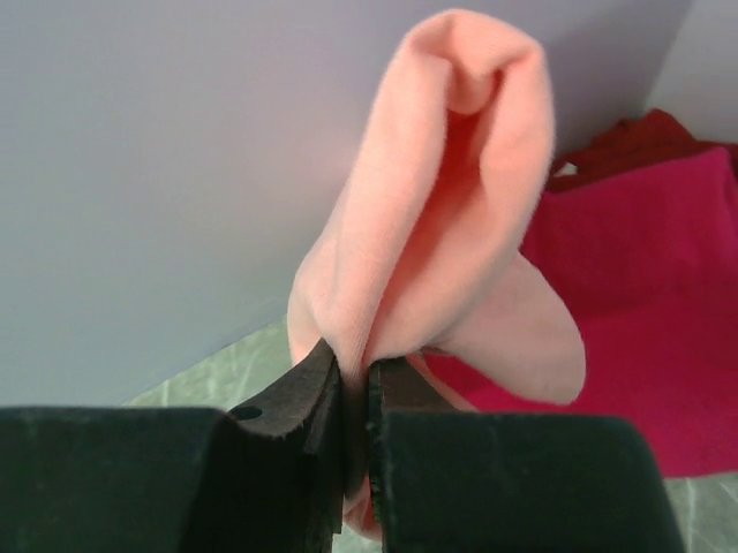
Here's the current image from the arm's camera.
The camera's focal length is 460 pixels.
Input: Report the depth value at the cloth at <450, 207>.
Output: Around 0.108 m
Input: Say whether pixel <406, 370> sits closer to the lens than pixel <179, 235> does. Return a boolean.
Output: True
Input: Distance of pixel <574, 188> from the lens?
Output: Around 0.330 m
